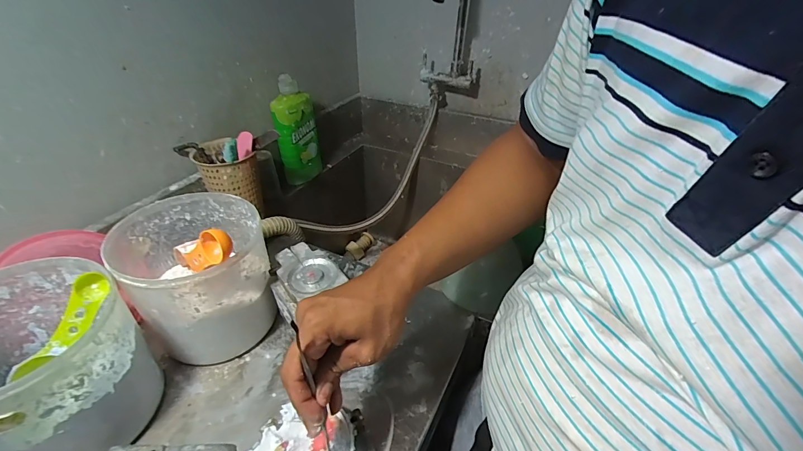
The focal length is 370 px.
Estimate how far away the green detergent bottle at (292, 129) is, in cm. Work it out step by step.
Edges: (283, 73), (306, 182)
Actual span ≈ 23.1 cm
Apparent span = sqrt((306 - 283)^2 + (182 - 73)^2) = 111 px
Depth = focal length * actual span / apparent span = 370 * 23.1 / 111 = 77.0 cm
